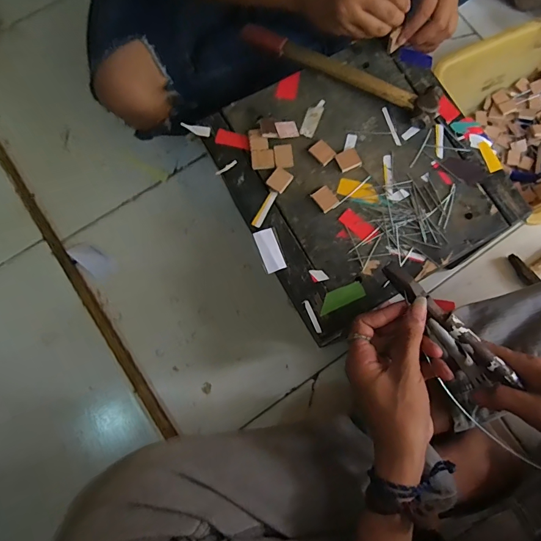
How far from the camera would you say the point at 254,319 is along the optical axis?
0.609 meters

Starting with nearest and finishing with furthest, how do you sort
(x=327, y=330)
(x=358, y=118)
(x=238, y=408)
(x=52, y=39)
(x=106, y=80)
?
(x=327, y=330)
(x=358, y=118)
(x=106, y=80)
(x=238, y=408)
(x=52, y=39)

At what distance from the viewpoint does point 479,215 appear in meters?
0.386

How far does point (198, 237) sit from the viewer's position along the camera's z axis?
2.145 ft

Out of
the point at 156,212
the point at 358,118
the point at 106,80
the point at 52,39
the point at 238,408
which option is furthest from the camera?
the point at 52,39

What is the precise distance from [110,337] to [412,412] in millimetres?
460

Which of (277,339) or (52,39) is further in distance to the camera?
(52,39)

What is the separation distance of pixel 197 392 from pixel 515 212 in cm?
48.4

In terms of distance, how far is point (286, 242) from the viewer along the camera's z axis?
1.352 feet

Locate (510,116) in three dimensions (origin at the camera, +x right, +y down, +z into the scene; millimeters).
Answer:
(401, -256, 591)

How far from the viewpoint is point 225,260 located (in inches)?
25.09

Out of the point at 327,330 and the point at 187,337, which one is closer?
the point at 327,330

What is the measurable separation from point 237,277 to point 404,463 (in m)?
0.392

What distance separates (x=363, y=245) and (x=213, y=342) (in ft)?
0.997

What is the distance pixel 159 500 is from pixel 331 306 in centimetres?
21.4

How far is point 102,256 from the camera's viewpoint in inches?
25.71

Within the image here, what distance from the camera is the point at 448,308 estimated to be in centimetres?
56.1

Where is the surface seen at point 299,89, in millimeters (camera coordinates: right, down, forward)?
(37, -204, 447)

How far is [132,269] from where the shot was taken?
644mm

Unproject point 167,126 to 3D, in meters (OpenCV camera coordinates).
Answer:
(-0.123, -0.181, 0.531)

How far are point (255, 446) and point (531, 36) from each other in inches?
26.50

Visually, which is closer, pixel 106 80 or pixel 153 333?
pixel 106 80

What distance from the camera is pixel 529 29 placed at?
52.3cm
